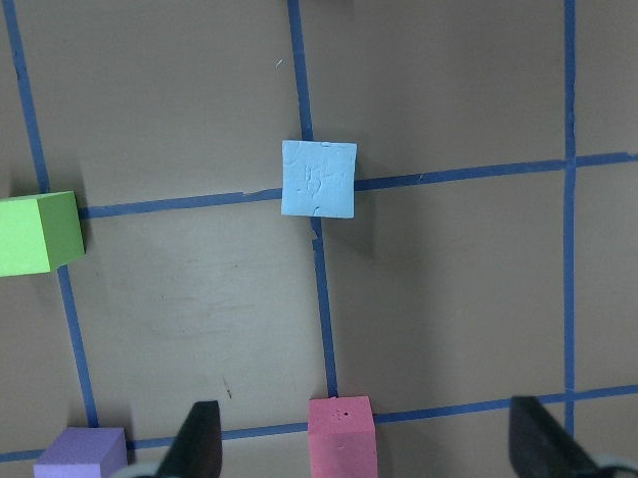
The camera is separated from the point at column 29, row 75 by 16.4 inches.
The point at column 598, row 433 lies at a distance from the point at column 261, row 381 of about 14.0 inches.
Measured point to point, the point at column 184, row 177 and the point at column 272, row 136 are 3.5 inches apart.
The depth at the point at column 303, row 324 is 18.2 inches.
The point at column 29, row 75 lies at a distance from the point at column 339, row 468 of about 17.5 inches.
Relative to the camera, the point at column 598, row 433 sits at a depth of 19.2 inches.
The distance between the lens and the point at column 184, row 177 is 17.1 inches.
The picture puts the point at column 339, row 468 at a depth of 16.8 inches.
